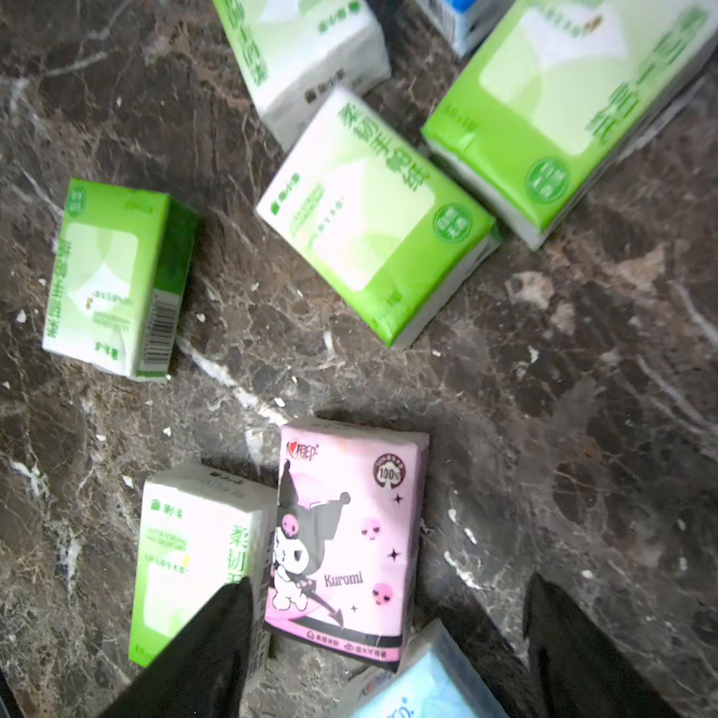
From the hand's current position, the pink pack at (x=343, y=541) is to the left.
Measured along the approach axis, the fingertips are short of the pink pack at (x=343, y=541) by 3.8 cm.
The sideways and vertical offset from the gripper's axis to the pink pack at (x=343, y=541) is 1.5 cm to the left and 2.6 cm down.
